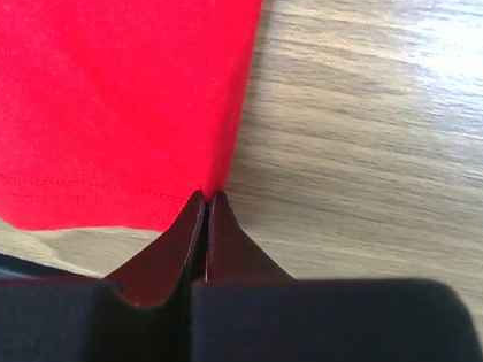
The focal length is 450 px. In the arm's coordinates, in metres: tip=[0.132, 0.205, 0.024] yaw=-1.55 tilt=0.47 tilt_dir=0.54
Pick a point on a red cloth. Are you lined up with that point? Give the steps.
Red cloth: at (56, 22)
Where the gripper would land: (218, 182)
Error right in the image ≈ -0.053 m
Error up in the image ≈ 0.054 m
Image right, in the arm's axes = (cos(yaw), sin(yaw)) = (cos(-1.55), sin(-1.55)) = (0.021, -1.000)
Image up, in the arm's axes = (-sin(yaw), cos(yaw)) = (1.000, 0.021)
Move = error right * image right + error up * image up = -0.053 * (0.021, -1.000) + 0.054 * (1.000, 0.021) = (0.053, 0.054) m
New position = tip + move = (0.132, 0.205) + (0.053, 0.054) = (0.185, 0.259) m
Length of the move = sqrt(0.053^2 + 0.054^2) = 0.076 m
Lined up (within 0.02 m)? 0.076 >= 0.02, so no
